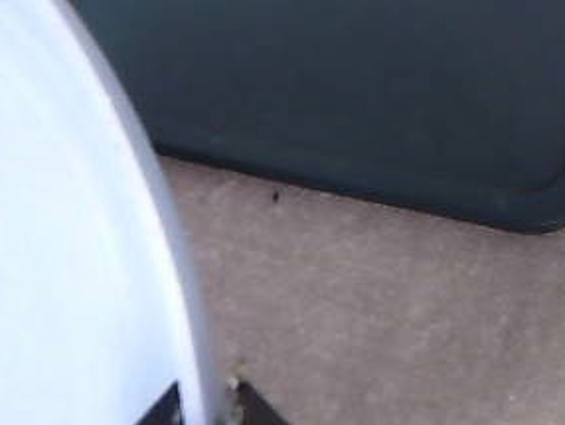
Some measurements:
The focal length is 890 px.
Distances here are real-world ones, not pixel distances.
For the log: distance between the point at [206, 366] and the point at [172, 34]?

0.285 metres

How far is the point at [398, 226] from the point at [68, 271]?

0.204 metres

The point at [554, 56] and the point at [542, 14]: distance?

0.018 metres

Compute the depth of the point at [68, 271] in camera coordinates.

0.148 metres

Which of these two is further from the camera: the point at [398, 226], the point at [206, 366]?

The point at [398, 226]

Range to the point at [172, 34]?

0.378 metres

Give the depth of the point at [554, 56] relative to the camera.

0.346 metres

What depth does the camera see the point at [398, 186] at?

0.336 metres

